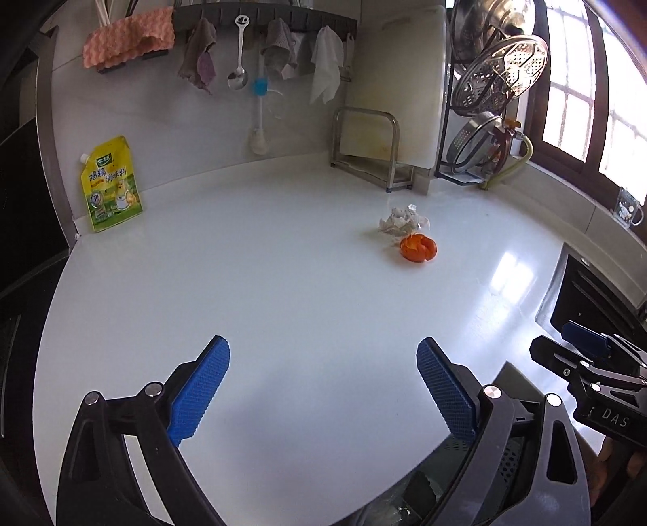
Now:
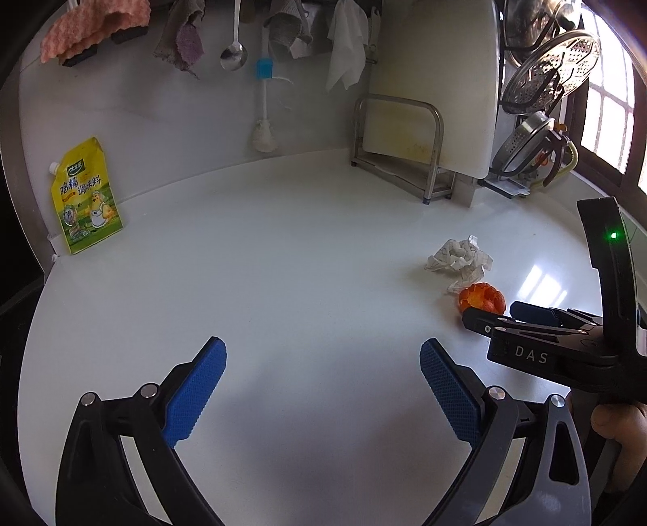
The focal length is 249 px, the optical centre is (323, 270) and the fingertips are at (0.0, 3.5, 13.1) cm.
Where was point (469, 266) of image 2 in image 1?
[408, 223]
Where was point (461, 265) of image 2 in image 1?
[402, 223]
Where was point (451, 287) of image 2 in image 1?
[395, 239]
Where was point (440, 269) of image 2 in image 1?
[389, 231]
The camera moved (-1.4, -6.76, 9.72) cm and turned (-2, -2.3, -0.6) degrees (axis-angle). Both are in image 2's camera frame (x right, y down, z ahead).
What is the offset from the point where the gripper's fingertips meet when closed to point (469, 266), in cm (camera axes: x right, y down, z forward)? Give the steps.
Same point in image 1: (408, 223)
Lens distortion: large, but it mostly cancels out here
Corrected for the turn = (408, 223) rotated by (2, 2.3, 0.6) degrees = (421, 214)
Disparity in y = 214 - 266 = -52 px
Pixels from centre = 214 - 270 = -56 px
Depth = (focal length * move down - pixels from centre * move ahead) / disparity = (249 * (-6.76) - (-56) * 9.72) / (-52) = (-1683.24 - (-544.32)) / (-52) = -1138.92 / (-52) = 21.9 cm
Right of the camera: about 14.6 cm
Down from the camera: about -0.5 cm
From the fingertips = (right, down, depth) - fingertips = (14.6, -0.5, 21.9) - (0.0, 3.5, 13.1) = (14.6, -4.0, 8.8) cm
Between the fingers? no
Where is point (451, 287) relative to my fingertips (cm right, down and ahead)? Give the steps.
Same point in image 1: (395, 239)
Lens distortion: too large to triangulate
Estimated depth: about 22.4 cm
Right of the camera: about 12.8 cm
Down from the camera: about 1.7 cm
From the fingertips = (right, down, depth) - fingertips = (12.8, 1.7, 22.4) - (0.0, 3.5, 13.1) = (12.8, -1.8, 9.3) cm
Between the fingers? no
